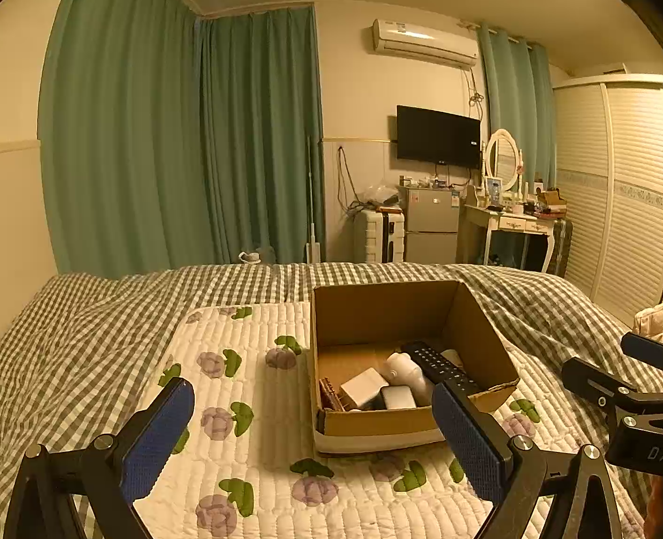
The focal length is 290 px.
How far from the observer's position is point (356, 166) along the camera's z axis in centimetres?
215.7

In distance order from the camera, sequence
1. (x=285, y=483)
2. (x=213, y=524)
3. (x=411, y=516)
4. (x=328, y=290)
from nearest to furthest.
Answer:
(x=213, y=524), (x=411, y=516), (x=285, y=483), (x=328, y=290)

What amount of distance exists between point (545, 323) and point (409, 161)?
6.562 feet

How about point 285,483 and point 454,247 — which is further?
point 454,247

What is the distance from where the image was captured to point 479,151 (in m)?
2.061

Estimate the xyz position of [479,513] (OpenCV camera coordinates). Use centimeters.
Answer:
(16.0, 24.1, 18.6)

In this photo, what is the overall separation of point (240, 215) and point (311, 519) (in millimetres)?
2286

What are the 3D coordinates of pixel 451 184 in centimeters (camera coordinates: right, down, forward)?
(100.2, -72.5, 219.8)

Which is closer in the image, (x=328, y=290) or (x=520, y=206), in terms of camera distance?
(x=328, y=290)

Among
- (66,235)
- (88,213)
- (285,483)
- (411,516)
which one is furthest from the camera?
(88,213)

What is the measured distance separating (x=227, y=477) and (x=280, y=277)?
444 mm

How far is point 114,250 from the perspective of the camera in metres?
1.024

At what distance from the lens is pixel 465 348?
1.211ft

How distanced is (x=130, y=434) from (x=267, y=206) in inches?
91.45

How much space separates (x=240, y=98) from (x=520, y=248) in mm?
2736

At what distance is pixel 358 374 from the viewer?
15.05 inches

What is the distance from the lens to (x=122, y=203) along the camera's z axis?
3.505 ft

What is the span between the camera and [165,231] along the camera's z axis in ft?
4.715

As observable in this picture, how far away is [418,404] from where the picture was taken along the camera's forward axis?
317mm

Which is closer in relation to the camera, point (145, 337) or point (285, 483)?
point (285, 483)

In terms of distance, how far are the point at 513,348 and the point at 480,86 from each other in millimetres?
2592

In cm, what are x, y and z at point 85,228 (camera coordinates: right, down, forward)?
(-95.1, -19.1, 82.0)

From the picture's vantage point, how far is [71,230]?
0.728 metres
